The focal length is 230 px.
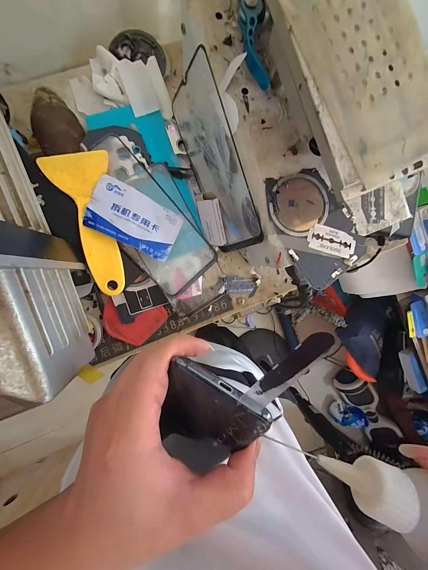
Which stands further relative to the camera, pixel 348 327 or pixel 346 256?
pixel 348 327

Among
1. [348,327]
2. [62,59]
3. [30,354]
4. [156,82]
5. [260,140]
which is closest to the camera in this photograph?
[30,354]

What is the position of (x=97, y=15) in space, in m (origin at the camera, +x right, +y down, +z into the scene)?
(-0.129, -0.299, 0.253)

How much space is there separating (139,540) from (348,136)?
264 millimetres

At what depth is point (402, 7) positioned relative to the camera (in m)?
0.143

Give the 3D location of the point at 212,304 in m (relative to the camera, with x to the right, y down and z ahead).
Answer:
(-0.002, 0.023, 0.271)

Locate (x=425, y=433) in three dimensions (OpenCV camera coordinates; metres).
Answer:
(1.010, 0.711, 1.091)

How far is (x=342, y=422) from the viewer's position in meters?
1.357

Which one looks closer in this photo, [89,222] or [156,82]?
[89,222]

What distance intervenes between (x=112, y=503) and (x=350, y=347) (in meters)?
1.050

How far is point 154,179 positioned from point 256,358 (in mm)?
1264

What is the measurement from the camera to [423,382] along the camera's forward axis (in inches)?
32.82

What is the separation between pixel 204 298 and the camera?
27.1 cm

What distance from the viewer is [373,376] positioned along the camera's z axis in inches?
38.64

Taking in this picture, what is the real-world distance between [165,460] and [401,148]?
0.796 ft

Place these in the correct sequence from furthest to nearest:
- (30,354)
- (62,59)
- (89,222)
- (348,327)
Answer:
(348,327) → (62,59) → (89,222) → (30,354)

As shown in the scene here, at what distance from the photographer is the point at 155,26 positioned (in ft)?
0.886

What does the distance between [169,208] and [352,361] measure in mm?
1081

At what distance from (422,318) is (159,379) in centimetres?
94.9

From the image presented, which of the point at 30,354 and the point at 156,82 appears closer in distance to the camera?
the point at 30,354

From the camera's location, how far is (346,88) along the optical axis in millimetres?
142

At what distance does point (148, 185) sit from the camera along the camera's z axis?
0.230m

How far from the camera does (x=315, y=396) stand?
148.1cm
